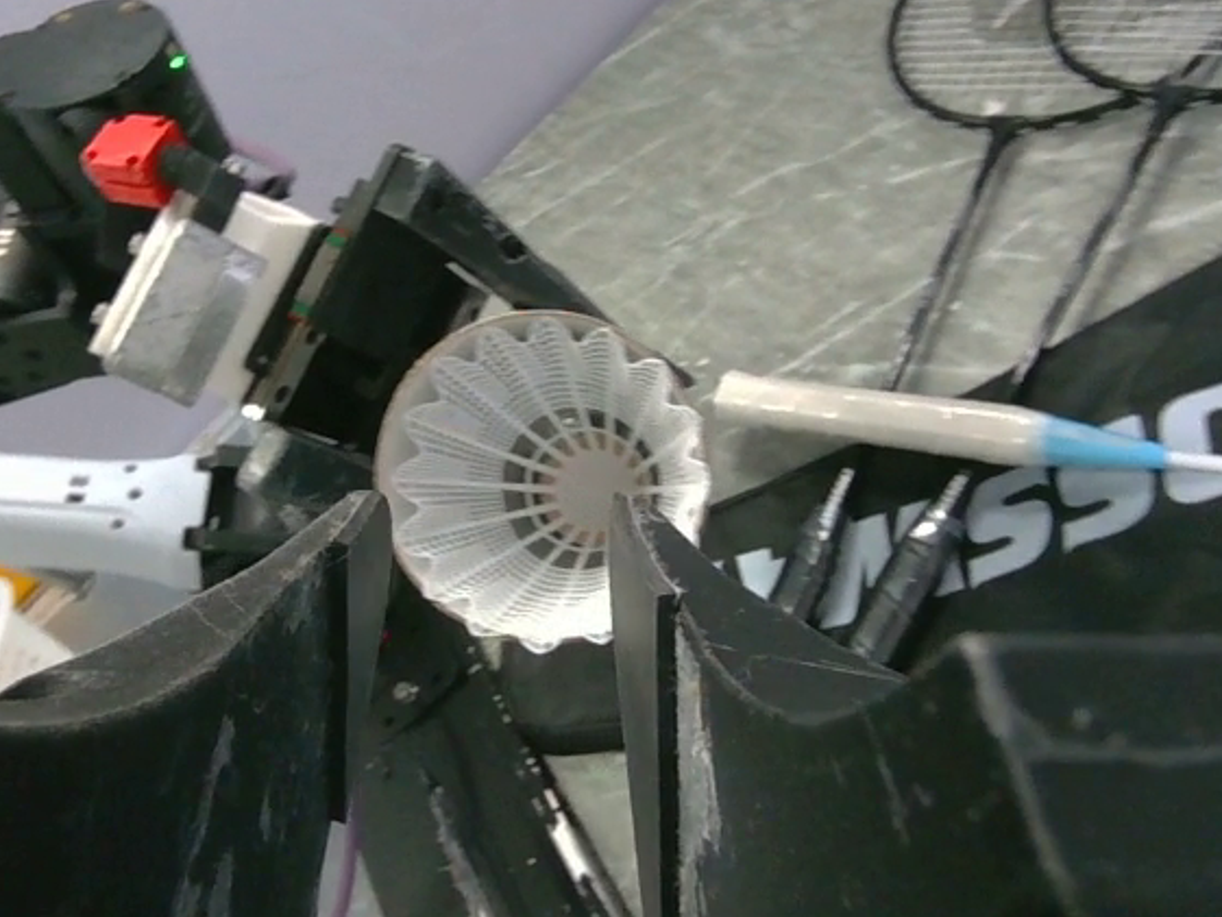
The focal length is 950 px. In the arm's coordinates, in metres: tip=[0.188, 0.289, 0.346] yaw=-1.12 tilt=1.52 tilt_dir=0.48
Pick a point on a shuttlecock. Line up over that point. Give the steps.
Shuttlecock: at (541, 423)
Spot straight below the gripper: (976, 857)
Error right in the picture ≈ -0.010 m
Error up in the picture ≈ 0.039 m
Picture right, in the arm's axes = (cos(yaw), sin(yaw)) = (cos(-1.12), sin(-1.12)) = (0.436, -0.900)
Picture up, in the arm's axes = (-sin(yaw), cos(yaw)) = (0.900, 0.436)
Move = error right × picture right + error up × picture up = -0.010 × (0.436, -0.900) + 0.039 × (0.900, 0.436) = (0.031, 0.026) m
Target = tip + move = (0.188, 0.289) + (0.031, 0.026) = (0.219, 0.315) m
Distance to move = √(0.031² + 0.026²) = 0.040 m
Lined up before moving (within 0.02 m)? 0.040 ≥ 0.02, so no
